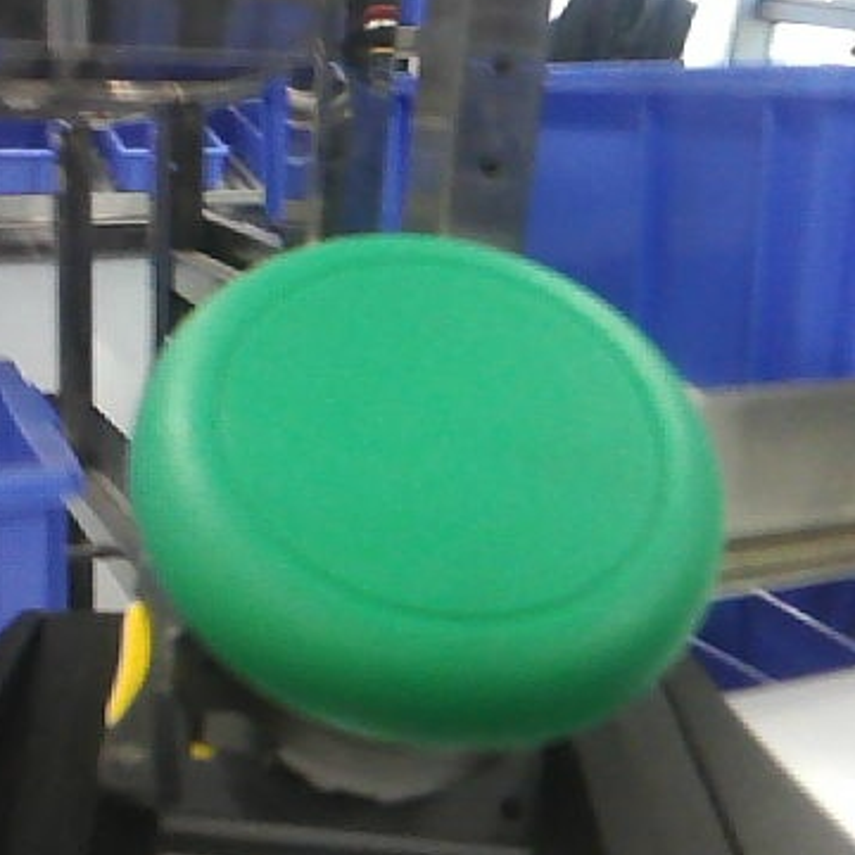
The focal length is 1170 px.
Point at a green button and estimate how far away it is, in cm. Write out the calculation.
Position in the image: (428, 495)
Endpoints: (143, 414), (713, 570)
Apparent size = sqrt((713 - 143)**2 + (570 - 414)**2) = 591 px
Real size ~ 4.0 cm
Depth = focal length * real size / apparent size = 1170 * 4.0 / 591 = 7.9 cm
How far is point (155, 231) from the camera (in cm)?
120.3
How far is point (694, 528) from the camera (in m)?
0.078
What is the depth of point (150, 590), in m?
0.079
